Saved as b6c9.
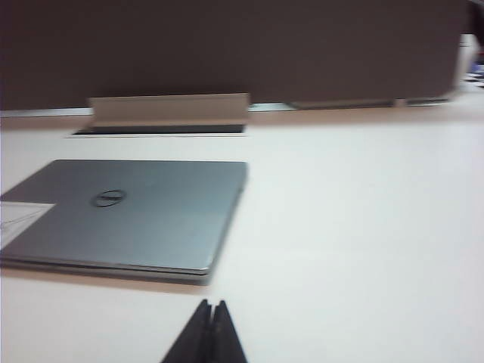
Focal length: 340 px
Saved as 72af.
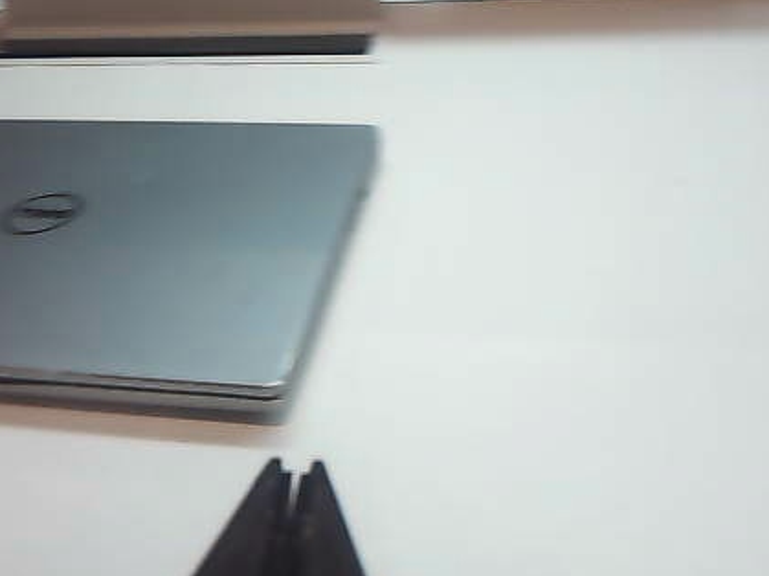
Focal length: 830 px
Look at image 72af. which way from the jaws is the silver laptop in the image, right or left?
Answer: left
